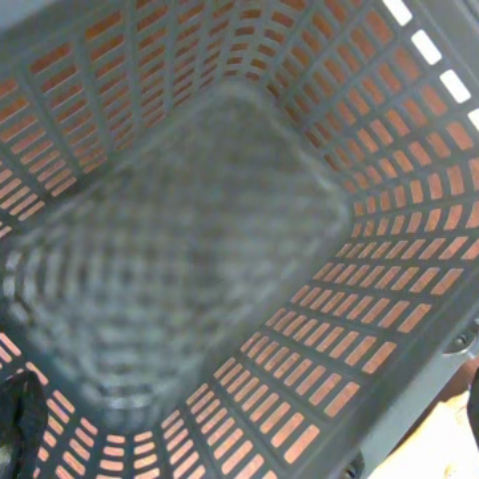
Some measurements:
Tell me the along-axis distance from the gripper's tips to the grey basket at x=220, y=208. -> ~36.8 cm
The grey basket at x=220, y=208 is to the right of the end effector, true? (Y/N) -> N
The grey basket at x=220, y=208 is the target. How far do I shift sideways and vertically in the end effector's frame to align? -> 4.5 cm left / 10.4 cm down
